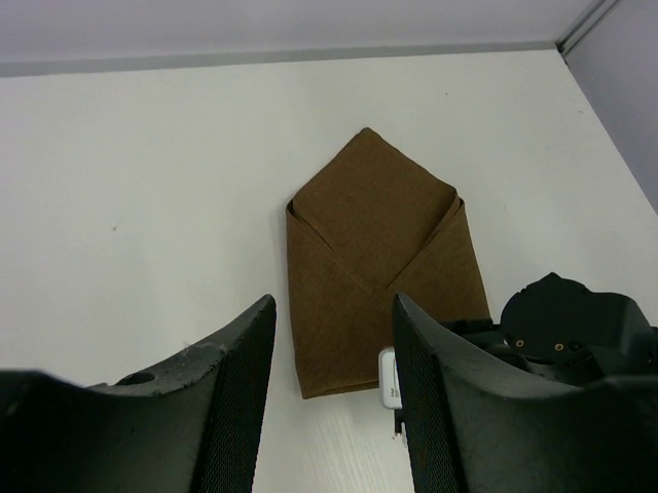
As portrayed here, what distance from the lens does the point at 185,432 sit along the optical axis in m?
0.062

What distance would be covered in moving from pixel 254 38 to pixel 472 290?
432 millimetres

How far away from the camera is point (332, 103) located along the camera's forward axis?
1.805ft

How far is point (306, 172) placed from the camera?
49.9 centimetres

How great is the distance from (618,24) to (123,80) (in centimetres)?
79.4

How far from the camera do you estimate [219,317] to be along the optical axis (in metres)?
0.407

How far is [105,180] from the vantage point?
42.6 cm

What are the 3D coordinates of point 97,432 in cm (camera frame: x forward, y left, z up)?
(4.5, 2.7, -2.1)

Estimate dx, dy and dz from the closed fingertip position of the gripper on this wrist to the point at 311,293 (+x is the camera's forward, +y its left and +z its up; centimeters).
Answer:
(29.1, 2.4, -3.0)

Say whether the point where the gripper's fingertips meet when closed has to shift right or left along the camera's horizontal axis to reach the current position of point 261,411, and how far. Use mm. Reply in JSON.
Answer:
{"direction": "left", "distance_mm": 21}

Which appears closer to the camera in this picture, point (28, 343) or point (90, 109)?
point (28, 343)

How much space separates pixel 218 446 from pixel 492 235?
0.523m

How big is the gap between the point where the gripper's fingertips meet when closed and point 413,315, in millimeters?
40

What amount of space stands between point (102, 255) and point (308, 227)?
216 mm

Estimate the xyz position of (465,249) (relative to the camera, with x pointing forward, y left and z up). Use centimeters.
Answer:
(52.0, -16.8, -0.1)

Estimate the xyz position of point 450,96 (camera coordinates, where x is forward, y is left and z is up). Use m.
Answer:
(0.620, -0.179, 0.236)

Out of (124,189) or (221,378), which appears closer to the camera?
(221,378)

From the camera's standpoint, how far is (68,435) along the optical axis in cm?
4.1

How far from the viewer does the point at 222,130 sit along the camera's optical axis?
487mm

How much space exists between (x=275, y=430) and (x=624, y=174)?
0.677 meters

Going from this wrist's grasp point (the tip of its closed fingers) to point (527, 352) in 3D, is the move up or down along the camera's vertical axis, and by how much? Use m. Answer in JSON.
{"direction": "down", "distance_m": 0.041}

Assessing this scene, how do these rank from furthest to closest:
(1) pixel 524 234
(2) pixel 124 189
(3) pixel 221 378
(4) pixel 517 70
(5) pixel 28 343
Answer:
(4) pixel 517 70 > (1) pixel 524 234 > (2) pixel 124 189 > (5) pixel 28 343 > (3) pixel 221 378

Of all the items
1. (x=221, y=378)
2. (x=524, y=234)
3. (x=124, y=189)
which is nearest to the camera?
(x=221, y=378)

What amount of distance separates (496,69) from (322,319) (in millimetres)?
531

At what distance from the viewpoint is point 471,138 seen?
0.597 meters

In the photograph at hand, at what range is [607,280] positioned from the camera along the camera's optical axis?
0.569 metres

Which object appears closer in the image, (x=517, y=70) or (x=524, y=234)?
(x=524, y=234)
